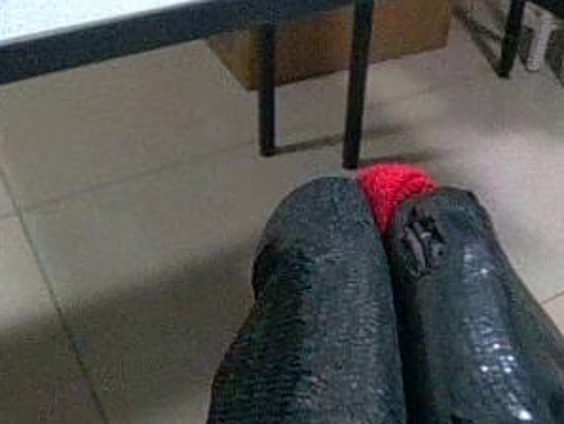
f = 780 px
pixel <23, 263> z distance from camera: 47 in
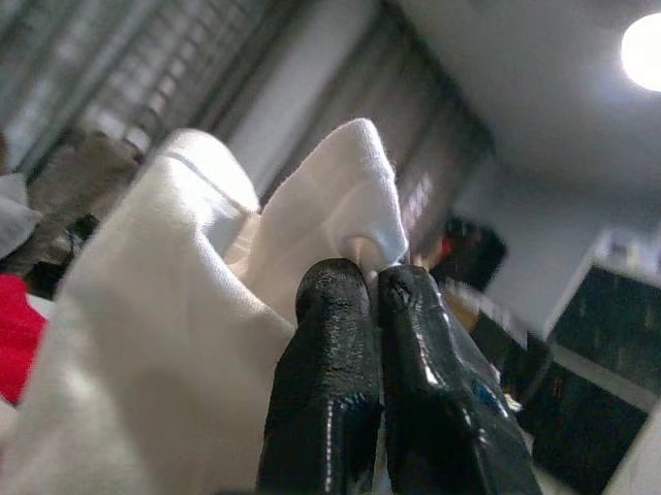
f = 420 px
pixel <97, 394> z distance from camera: 4 in
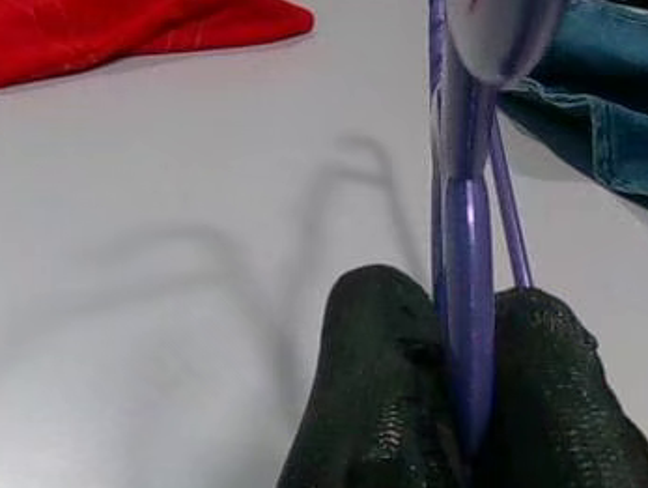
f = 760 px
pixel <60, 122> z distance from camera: 12 in
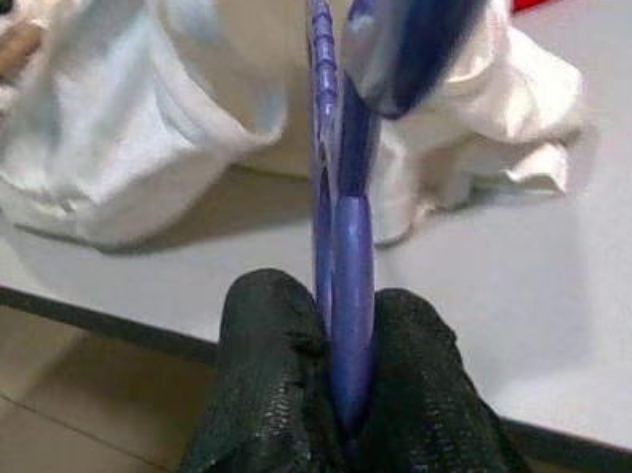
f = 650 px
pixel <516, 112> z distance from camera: 11 in
